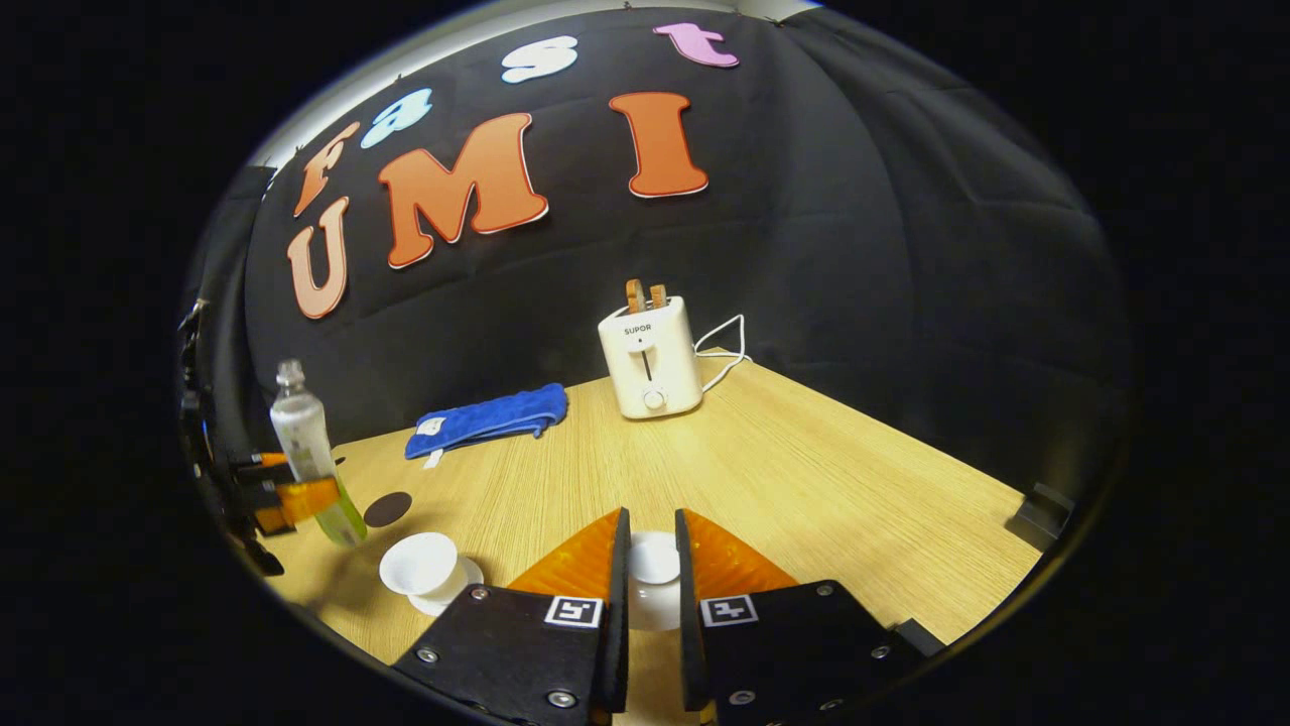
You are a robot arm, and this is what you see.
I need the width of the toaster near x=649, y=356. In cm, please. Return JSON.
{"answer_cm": 12.2}

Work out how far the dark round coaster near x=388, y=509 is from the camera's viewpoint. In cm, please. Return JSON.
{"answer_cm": 31.5}

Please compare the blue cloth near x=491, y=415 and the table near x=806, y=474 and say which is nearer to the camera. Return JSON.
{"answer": "table"}

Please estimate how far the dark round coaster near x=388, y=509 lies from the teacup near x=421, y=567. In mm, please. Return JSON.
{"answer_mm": 278}

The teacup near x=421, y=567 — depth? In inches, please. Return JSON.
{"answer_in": 5.9}

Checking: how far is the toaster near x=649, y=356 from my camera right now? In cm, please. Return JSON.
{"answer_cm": 43.0}

